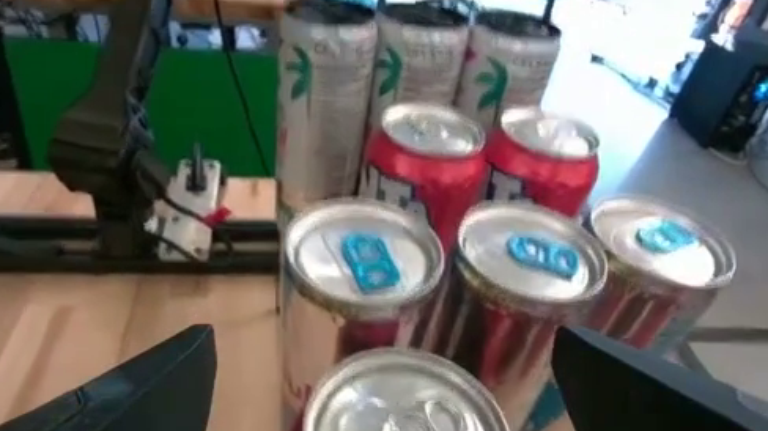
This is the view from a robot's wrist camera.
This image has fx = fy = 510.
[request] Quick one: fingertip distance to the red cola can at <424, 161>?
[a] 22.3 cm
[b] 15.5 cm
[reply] [b]
